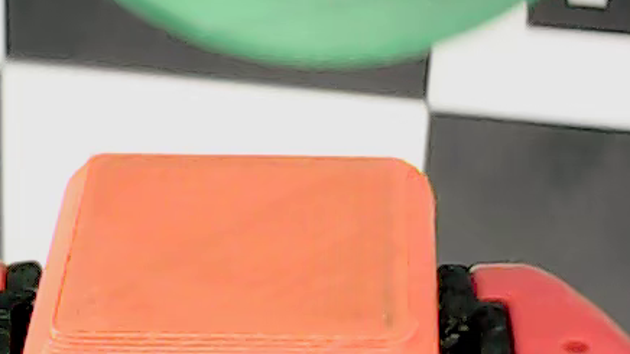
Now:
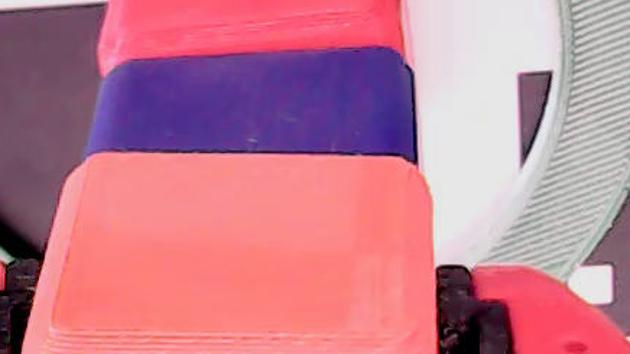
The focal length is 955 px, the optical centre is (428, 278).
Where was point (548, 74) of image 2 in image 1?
out of view
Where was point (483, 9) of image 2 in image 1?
out of view
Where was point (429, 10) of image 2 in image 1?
out of view
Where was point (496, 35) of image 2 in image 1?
out of view
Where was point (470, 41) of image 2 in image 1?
out of view
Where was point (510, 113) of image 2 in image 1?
out of view
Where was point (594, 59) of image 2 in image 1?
out of view
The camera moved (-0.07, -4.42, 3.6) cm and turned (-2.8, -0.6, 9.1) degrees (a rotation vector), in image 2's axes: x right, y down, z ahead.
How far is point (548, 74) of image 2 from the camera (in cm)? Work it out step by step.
Match in image 1: out of view, so can't triangulate
Depth by eye ~ 10.4 cm
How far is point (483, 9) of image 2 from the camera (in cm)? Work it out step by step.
Match in image 1: out of view, so can't triangulate
Depth by eye ~ 10.0 cm
